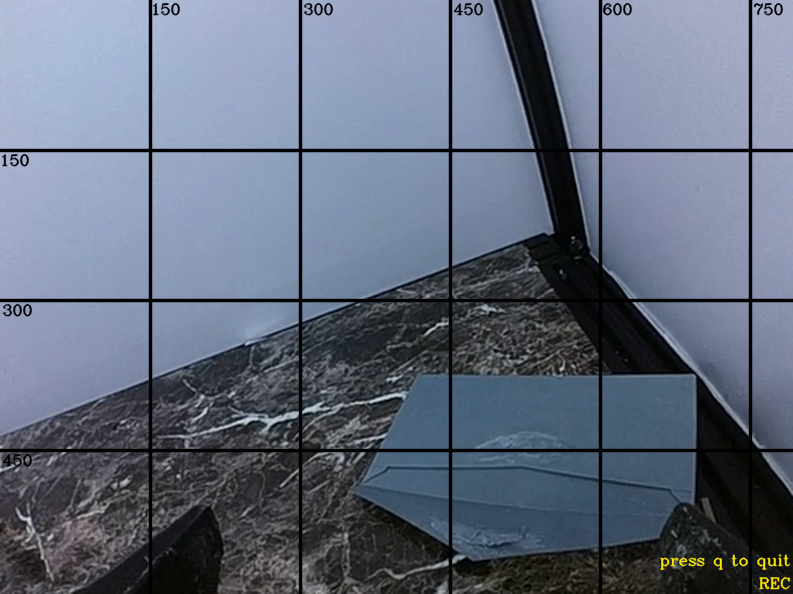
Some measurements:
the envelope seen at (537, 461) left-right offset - Right: 62 millimetres.
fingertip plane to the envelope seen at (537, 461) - 167 millimetres.
